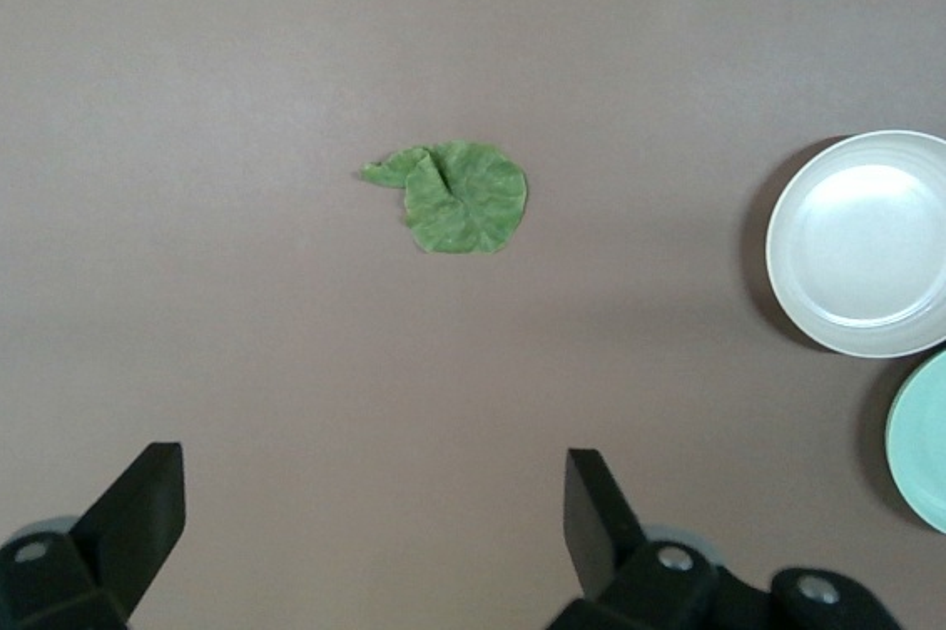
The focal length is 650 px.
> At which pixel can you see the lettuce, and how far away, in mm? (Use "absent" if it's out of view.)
(453, 196), 597 mm
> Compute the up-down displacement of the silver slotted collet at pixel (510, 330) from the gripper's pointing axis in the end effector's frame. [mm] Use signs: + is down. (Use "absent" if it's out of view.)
absent
